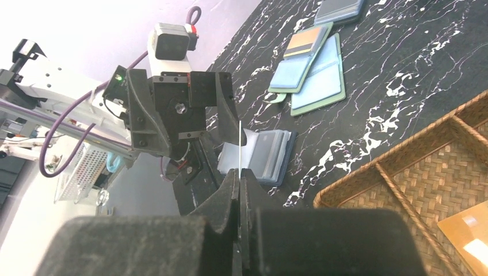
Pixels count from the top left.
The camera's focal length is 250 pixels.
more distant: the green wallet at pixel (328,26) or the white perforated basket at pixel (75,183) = The white perforated basket
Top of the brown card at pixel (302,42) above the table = 3 centimetres
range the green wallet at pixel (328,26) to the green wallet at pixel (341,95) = 16 centimetres
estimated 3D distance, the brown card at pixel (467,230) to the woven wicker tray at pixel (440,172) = 6 centimetres
